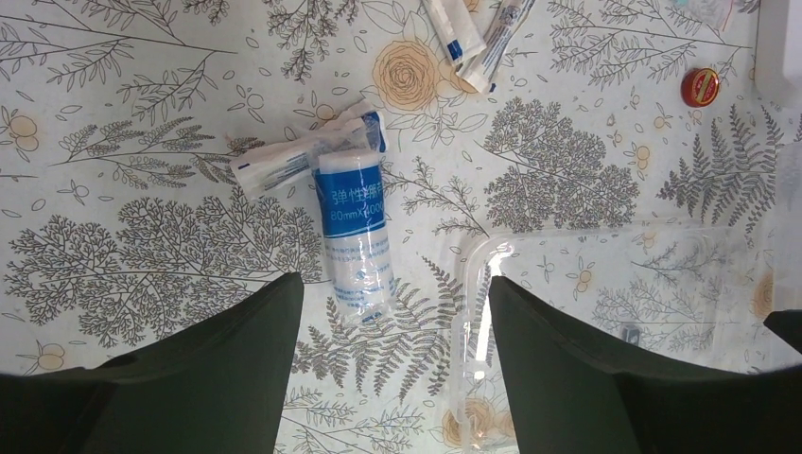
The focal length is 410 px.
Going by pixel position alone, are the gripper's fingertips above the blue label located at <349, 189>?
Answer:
No.
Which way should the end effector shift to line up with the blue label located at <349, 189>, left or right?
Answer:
My answer: left.
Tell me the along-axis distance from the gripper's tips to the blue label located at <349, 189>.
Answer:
63mm ahead.
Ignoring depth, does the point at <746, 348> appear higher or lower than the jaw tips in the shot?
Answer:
In the shot, the point at <746, 348> appears lower than the jaw tips.
